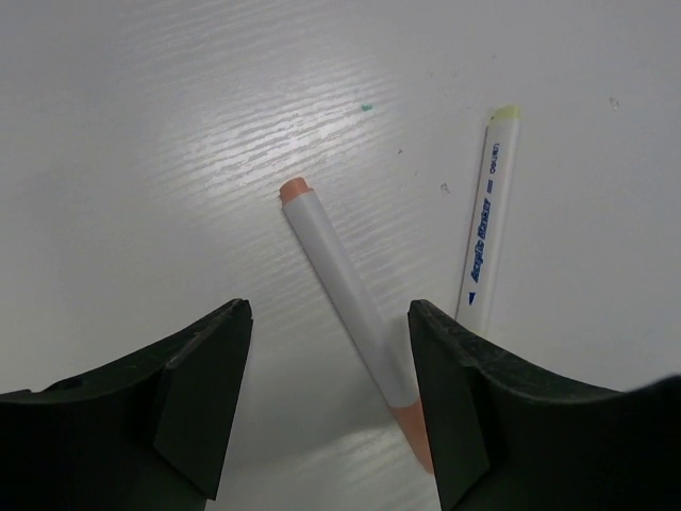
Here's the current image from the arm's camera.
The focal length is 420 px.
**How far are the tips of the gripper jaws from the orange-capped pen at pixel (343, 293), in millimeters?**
about 10 mm

